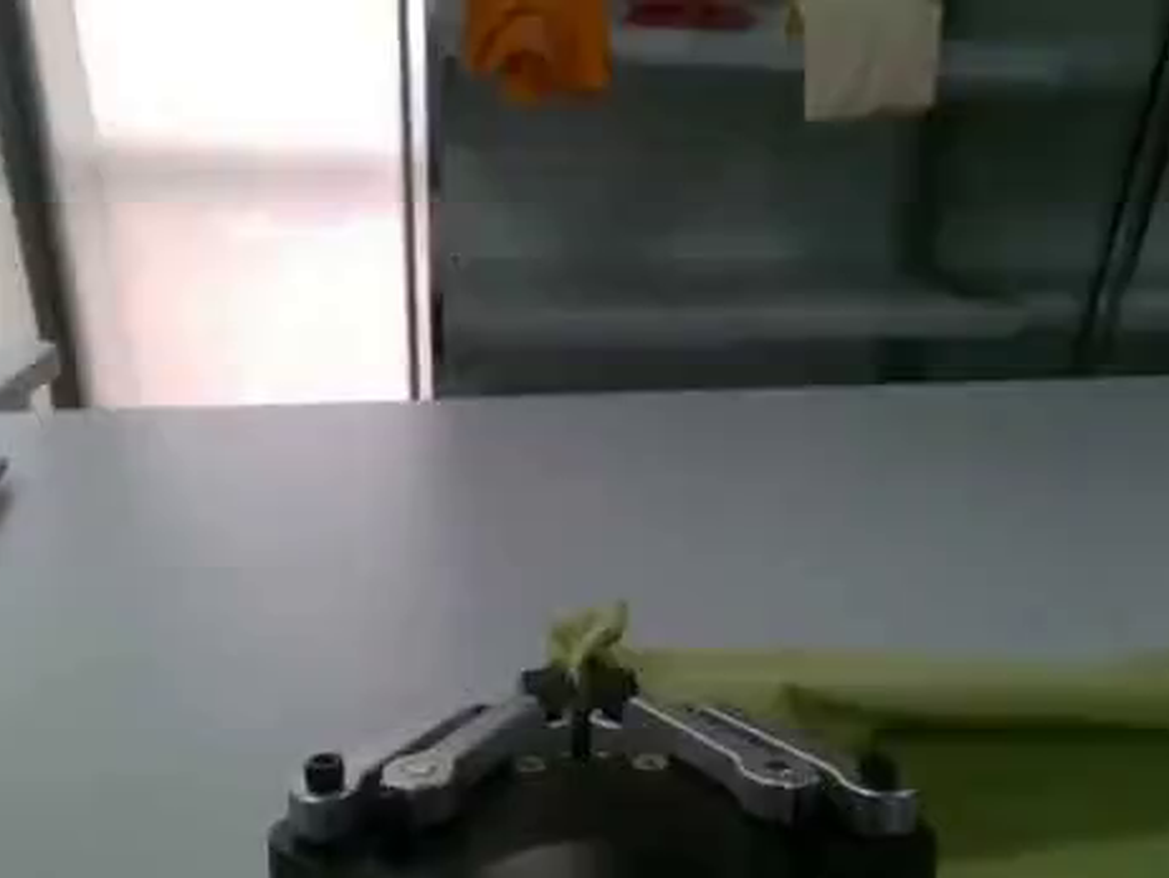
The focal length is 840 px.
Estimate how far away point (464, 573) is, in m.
0.38
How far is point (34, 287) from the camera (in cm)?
158.1
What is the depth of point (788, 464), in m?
0.51
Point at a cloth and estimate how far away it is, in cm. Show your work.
Location: (535, 39)
Opposite edges: (466, 51), (608, 51)
Apparent size = 608 - 466 = 142 px
Actual size ≈ 17.5 cm
Depth = focal length · actual size / apparent size = 840 · 17.5 / 142 = 103.5 cm
